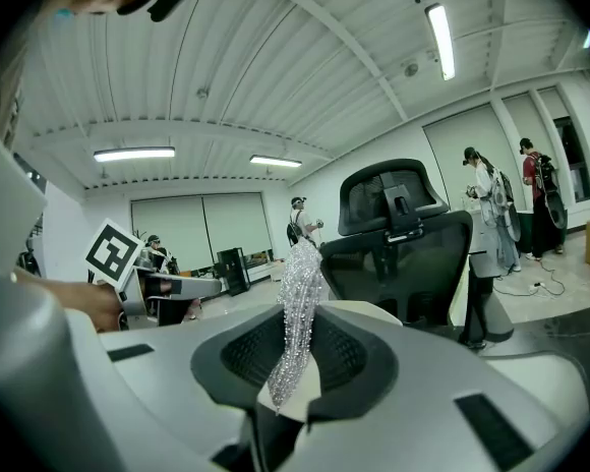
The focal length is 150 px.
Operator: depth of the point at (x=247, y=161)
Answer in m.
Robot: 3.19
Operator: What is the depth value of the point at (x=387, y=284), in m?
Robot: 0.44
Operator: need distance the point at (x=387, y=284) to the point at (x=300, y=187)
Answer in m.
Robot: 4.61
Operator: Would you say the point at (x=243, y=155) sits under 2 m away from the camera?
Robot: No.
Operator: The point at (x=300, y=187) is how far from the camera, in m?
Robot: 4.73
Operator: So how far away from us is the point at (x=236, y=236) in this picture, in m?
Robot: 3.99
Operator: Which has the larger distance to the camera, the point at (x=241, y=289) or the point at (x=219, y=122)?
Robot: point at (x=241, y=289)
